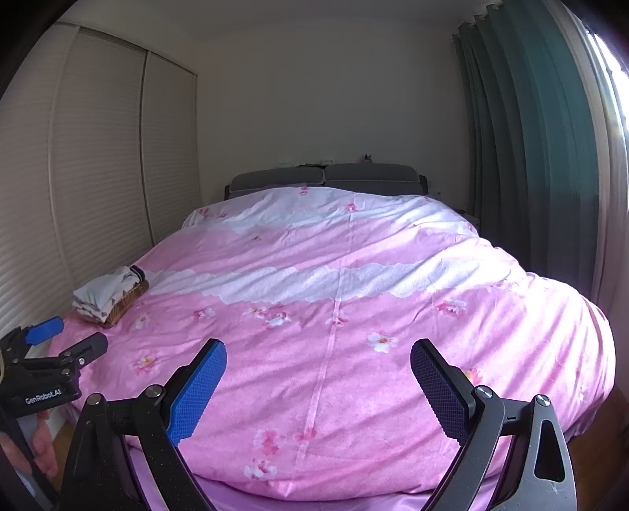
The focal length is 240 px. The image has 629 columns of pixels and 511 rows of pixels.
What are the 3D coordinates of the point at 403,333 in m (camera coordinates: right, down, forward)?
(0.172, 0.128, 0.453)

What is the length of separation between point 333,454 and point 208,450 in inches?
7.24

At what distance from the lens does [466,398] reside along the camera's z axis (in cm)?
6.3

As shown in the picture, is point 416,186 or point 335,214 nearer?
point 335,214

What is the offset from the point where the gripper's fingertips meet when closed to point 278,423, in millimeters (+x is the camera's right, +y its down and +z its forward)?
(-59, 188, 171)

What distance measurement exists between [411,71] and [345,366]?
2.774 metres

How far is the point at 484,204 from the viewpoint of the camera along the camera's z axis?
1848mm

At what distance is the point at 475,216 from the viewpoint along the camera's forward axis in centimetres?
203.5

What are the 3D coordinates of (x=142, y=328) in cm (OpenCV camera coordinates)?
(-44.9, 15.0, 49.0)

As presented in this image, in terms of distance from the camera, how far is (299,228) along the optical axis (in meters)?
0.880

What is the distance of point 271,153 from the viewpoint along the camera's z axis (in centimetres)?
221.4

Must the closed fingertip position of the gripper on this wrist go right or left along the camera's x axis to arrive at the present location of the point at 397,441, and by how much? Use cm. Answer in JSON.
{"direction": "right", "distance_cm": 10.8}

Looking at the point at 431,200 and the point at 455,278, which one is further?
the point at 431,200

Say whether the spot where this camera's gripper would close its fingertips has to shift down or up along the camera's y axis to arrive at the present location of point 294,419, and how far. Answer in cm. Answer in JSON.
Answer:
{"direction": "down", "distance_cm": 18.2}

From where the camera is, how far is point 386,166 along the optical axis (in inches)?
80.78

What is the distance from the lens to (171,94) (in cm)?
151.6

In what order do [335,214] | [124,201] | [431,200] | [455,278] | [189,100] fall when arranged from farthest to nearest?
1. [189,100]
2. [124,201]
3. [431,200]
4. [335,214]
5. [455,278]

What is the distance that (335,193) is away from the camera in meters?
1.060

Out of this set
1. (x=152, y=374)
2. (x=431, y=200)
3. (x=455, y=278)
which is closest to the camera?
(x=152, y=374)

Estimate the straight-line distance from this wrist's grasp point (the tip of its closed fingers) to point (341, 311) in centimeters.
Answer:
42.2

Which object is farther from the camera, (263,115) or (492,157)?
(263,115)

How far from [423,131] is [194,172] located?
2433 mm

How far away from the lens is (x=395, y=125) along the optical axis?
6.632ft

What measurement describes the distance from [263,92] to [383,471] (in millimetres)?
2789

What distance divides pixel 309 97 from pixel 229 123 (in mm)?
880

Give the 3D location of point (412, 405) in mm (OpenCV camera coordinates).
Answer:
(142, 203, 301)

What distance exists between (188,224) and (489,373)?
1440 mm
